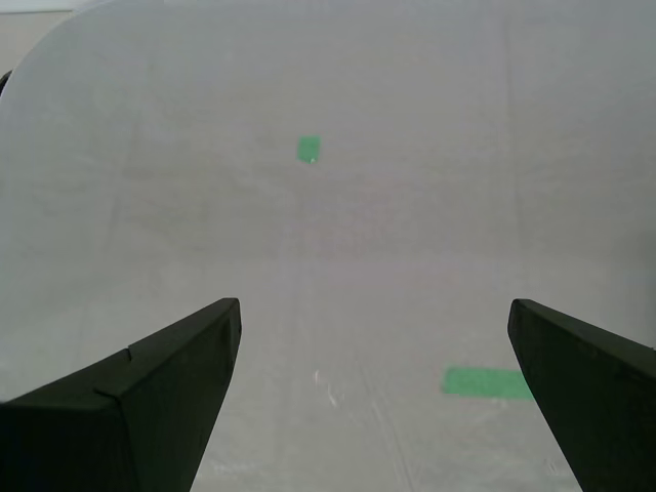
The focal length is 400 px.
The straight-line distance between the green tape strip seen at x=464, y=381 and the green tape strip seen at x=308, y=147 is 225 mm.
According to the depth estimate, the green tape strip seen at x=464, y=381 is 276 mm from the camera.
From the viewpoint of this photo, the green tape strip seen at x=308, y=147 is 349 mm away.
